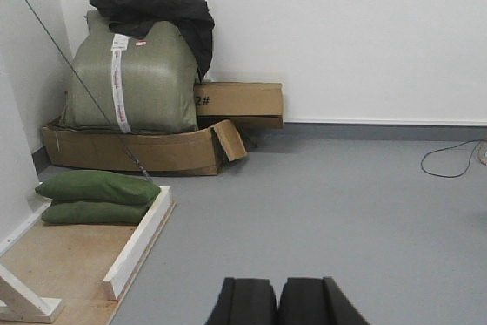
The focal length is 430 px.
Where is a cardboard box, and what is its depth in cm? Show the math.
Location: (197, 152)
Edges: (47, 151), (244, 147)
Size in the image = √((244 - 47)² + (151 - 147)²) = 197 px
Actual size ≈ 101.4 cm
Distance from the camera = focal length · actual size / size in the image = 430 · 101.4 / 197 = 221.3 cm
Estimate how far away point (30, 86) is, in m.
2.208
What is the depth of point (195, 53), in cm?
229.4
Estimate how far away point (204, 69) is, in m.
2.383
